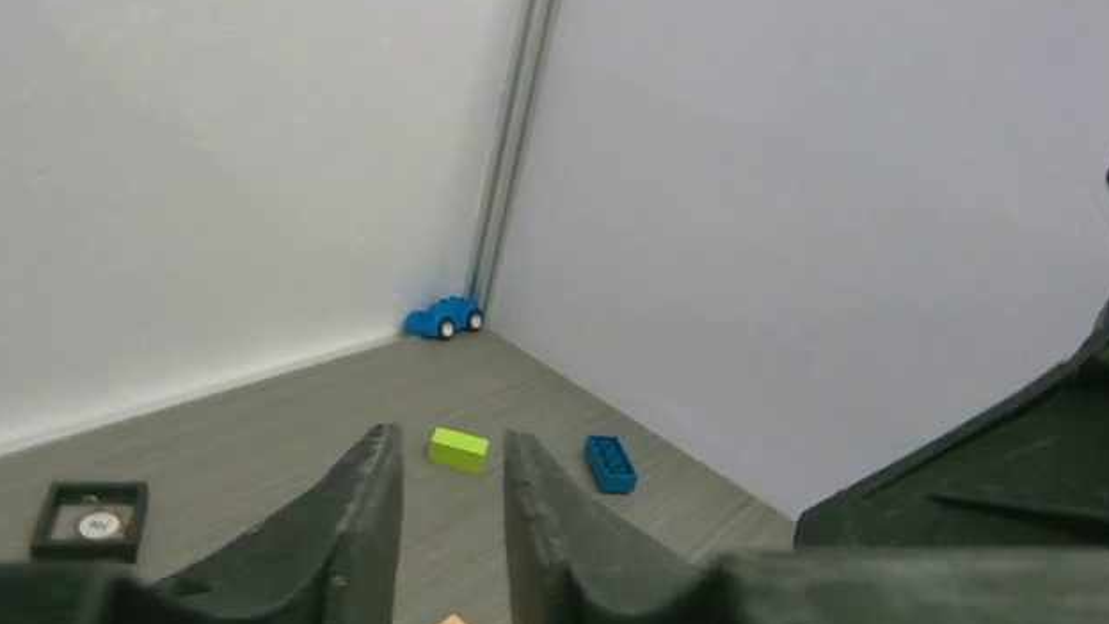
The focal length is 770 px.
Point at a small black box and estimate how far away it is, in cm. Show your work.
Location: (89, 527)
Edge pixels: (40, 519), (143, 523)
Span in pixels = √((143 - 40)² + (523 - 519)²) = 103 px
Real span ≈ 7.1 cm
Depth = focal length × real span / span in pixels = 770 × 7.1 / 103 = 53.1 cm
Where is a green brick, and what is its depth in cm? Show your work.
Location: (455, 448)
Edge pixels: (430, 443), (485, 457)
Span in pixels = √((485 - 430)² + (457 - 443)²) = 57 px
Real span ≈ 5.2 cm
Depth = focal length × real span / span in pixels = 770 × 5.2 / 57 = 70.2 cm
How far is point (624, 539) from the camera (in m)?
0.091
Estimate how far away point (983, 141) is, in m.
0.592
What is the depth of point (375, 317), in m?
0.904
